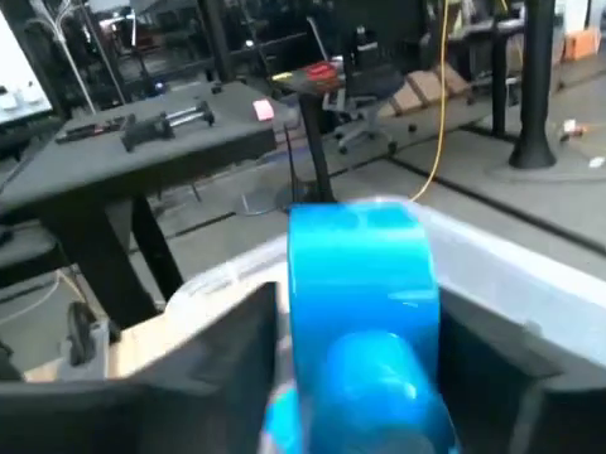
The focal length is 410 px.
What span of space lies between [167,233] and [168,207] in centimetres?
42.6

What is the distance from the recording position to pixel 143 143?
0.68 m

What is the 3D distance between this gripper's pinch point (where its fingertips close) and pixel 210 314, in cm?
17.9

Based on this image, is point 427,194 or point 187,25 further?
point 187,25

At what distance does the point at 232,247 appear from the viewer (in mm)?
2331

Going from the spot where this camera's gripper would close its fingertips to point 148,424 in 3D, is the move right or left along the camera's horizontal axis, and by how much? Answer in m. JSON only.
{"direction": "left", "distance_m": 0.028}

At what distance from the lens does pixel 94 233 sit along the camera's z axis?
0.67 meters

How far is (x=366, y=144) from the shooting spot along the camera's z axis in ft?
10.82

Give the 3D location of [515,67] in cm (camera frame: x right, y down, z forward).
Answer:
(162.8, -122.2, 307.7)

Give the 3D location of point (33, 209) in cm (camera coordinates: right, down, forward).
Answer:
(-39.6, -2.5, 61.0)

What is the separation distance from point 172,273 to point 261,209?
1413 mm

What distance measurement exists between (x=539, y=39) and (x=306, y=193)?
1.55m

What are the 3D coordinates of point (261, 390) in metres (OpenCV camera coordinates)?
(-0.008, 0.034, 0.084)

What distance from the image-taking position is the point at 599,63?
394.0 cm

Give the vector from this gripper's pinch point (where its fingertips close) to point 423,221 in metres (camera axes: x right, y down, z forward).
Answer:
(0.075, -0.023, 0.189)

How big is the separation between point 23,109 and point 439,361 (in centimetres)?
285.9

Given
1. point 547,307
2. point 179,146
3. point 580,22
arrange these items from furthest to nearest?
point 580,22, point 179,146, point 547,307

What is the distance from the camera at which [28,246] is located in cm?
63.5

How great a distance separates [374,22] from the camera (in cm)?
183.5

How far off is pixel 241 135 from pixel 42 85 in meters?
2.31

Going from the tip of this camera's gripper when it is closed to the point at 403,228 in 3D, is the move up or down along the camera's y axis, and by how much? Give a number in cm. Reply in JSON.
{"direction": "up", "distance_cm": 1.8}

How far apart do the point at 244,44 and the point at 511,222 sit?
2.35 m

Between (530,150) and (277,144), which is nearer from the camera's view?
(277,144)

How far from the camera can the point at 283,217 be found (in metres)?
2.53

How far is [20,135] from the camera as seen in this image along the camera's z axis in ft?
8.04

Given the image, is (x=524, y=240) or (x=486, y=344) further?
(x=524, y=240)

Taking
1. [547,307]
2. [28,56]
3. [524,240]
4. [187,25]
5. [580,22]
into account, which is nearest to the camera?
[547,307]
